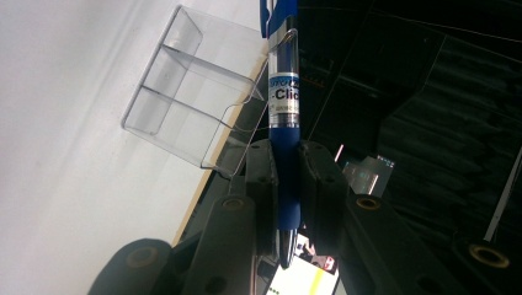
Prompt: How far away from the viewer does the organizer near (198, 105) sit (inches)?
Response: About 8.9 in

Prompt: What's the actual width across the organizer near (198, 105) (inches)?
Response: About 4.5 in

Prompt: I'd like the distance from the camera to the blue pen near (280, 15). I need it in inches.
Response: About 3.9 in

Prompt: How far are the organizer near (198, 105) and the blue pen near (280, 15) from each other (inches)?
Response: About 5.6 in

